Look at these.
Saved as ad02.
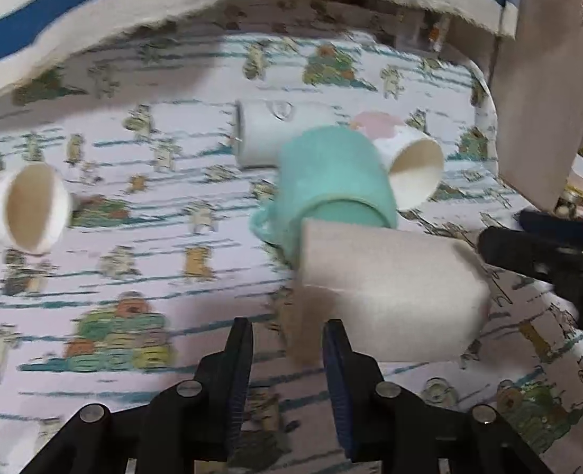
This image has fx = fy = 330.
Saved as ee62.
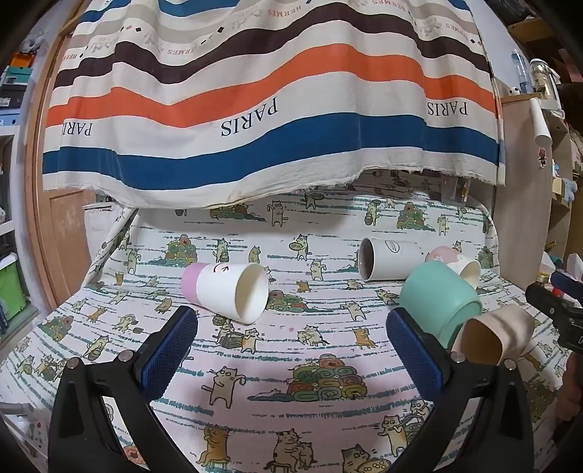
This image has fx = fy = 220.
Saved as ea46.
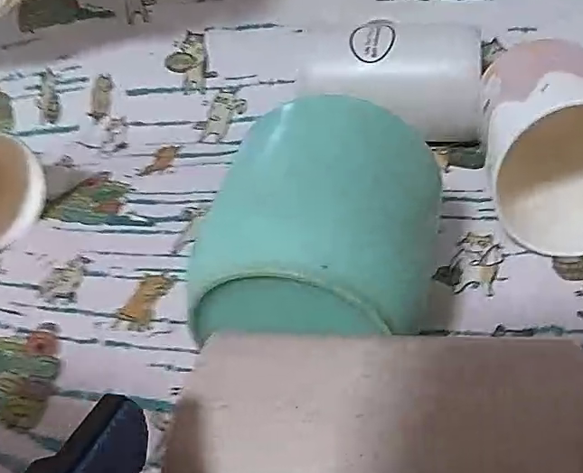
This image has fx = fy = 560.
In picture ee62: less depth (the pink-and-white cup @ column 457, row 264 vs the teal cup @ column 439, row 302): The teal cup.
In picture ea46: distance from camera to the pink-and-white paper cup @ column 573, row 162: 25.2 cm.
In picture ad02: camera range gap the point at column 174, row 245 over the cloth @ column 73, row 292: 5.4 cm.
